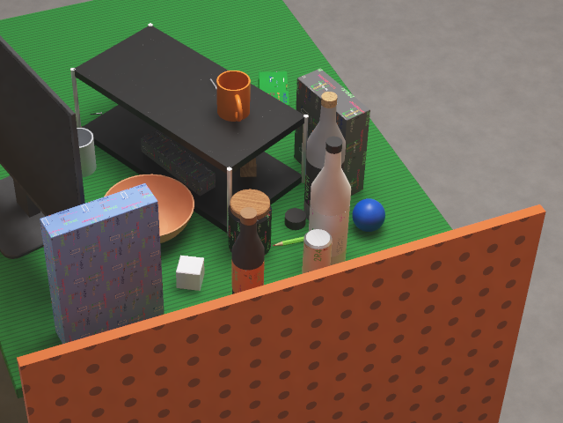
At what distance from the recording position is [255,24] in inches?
123.72

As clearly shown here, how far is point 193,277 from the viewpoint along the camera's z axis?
247.0 cm

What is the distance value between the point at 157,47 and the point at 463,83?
1.567 meters

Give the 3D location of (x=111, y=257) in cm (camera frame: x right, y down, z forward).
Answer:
(-30.0, 8.1, 228.2)

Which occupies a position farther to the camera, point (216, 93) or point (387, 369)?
point (216, 93)

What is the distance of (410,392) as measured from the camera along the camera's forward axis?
2.488 m

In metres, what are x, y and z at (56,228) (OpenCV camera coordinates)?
(-0.381, 0.029, 2.195)

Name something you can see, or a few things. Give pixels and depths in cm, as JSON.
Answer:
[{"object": "box", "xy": [104, 263], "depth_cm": 228.3}, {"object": "ball", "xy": [369, 215], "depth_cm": 257.9}]

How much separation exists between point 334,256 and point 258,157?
35.1 centimetres

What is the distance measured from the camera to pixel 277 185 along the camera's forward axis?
269.5 cm

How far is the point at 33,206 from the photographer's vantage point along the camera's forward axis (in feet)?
8.552

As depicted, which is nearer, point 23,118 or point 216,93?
point 23,118

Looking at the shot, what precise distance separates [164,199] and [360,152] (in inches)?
16.19

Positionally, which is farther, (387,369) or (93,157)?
(93,157)

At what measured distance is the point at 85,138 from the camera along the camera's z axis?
2.728m

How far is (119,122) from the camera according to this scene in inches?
111.51

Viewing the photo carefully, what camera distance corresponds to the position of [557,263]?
3519mm

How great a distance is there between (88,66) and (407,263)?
0.882m
